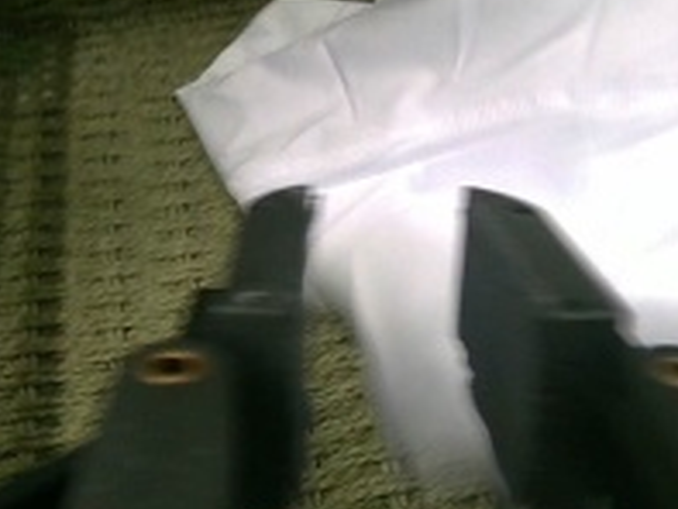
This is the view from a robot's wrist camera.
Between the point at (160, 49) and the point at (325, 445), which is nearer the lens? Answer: the point at (325, 445)
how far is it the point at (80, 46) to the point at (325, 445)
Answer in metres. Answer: 0.195 m
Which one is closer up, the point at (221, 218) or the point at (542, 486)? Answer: the point at (542, 486)
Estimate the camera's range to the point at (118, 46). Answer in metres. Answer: 0.309 m
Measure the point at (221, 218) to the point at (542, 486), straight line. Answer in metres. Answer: 0.197 m
